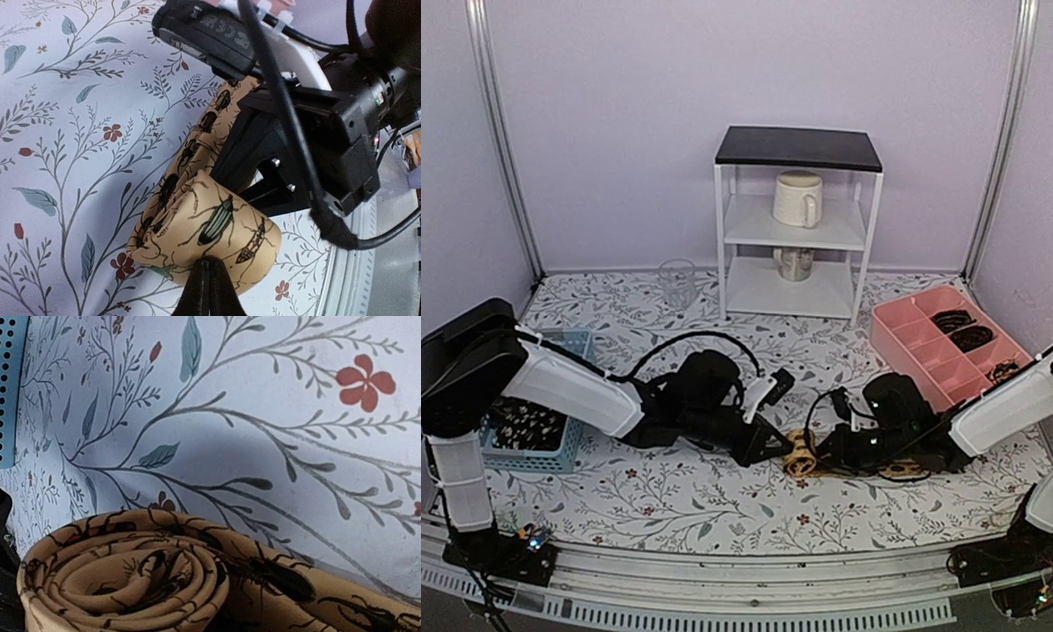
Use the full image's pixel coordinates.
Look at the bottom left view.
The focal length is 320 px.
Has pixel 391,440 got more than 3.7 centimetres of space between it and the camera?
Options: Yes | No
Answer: Yes
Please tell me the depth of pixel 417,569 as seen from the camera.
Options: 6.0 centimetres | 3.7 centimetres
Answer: 6.0 centimetres
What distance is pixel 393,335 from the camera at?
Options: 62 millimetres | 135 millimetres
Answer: 62 millimetres
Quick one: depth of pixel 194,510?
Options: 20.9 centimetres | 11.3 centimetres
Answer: 11.3 centimetres
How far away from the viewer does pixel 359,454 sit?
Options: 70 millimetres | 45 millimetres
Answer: 70 millimetres
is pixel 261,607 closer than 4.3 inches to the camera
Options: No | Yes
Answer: Yes
